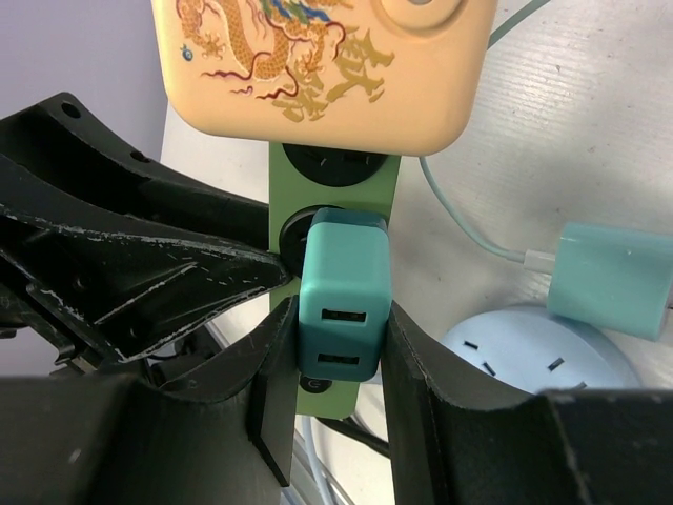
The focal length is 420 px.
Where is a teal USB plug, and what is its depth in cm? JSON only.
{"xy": [339, 305], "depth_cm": 11.9}
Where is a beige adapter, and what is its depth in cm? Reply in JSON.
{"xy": [321, 63], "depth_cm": 9.0}
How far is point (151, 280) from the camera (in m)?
0.164
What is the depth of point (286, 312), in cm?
12.7
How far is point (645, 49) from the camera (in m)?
0.173
